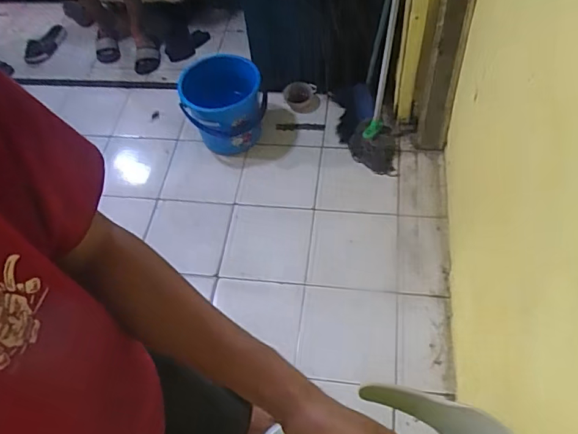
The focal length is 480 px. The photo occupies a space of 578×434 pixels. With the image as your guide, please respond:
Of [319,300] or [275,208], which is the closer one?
[319,300]

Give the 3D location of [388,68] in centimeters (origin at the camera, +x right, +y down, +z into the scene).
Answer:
(37.7, -56.2, 183.6)

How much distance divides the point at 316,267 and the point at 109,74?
131.8 centimetres

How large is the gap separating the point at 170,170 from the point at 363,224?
2.445ft

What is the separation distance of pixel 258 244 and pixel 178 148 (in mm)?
517

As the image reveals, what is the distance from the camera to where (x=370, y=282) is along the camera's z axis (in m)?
1.53

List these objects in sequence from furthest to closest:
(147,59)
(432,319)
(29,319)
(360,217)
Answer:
(147,59)
(360,217)
(432,319)
(29,319)

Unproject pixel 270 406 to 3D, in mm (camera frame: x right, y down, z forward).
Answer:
(-16, 163, 418)

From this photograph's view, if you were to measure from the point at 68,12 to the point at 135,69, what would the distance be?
565 mm

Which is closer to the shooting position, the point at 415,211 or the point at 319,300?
the point at 319,300

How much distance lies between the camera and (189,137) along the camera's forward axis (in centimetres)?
184.4

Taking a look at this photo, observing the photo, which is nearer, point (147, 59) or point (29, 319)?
point (29, 319)

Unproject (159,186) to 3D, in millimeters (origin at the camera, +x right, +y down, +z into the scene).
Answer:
(-480, -112, 1797)

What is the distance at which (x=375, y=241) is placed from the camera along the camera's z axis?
1607mm

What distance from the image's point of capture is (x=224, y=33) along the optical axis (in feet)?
7.21

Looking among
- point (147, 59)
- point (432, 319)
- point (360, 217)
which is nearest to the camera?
point (432, 319)

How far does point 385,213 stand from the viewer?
1702mm

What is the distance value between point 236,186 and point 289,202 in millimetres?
216

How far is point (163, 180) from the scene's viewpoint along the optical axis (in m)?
1.79

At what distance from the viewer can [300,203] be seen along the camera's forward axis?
66.26 inches

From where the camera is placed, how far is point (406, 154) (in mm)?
1774

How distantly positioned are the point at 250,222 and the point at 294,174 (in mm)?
236

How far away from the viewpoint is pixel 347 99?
1891 mm
